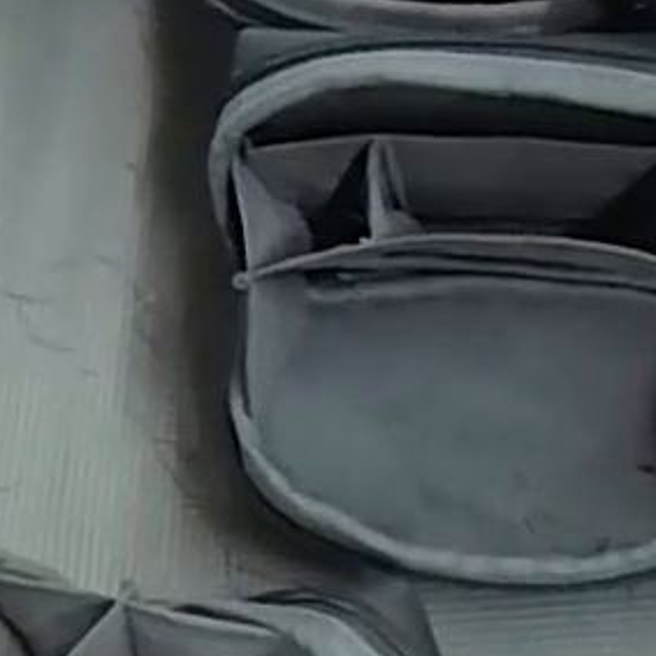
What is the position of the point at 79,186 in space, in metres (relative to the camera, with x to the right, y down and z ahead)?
(-0.088, -0.050, 0.477)

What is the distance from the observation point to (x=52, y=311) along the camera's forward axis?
0.45m

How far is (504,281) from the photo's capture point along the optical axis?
36.8 cm

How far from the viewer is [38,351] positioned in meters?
0.44

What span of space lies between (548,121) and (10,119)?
0.812ft

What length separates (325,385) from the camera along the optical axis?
39.3 centimetres

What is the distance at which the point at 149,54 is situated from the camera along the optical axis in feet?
1.66

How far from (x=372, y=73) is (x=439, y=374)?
102mm

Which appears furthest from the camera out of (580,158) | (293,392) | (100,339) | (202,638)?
(100,339)

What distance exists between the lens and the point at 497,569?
33.0 centimetres

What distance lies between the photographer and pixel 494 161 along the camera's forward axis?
35.1 cm

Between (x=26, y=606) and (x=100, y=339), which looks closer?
(x=26, y=606)

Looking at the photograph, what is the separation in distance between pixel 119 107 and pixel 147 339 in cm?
10.4

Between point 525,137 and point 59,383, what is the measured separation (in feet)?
0.59

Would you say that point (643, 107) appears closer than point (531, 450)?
Yes

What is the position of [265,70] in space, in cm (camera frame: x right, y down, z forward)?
(-1.6, -6.7, 34.3)

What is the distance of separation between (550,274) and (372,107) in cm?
7.5

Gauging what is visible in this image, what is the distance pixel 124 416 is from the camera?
421mm

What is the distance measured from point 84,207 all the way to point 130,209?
0.02 metres

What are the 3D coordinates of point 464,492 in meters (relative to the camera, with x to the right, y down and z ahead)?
(0.040, 0.048, 0.371)

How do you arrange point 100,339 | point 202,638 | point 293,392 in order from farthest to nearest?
point 100,339, point 293,392, point 202,638

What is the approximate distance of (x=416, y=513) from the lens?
36.4 cm

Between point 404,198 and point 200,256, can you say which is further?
point 200,256
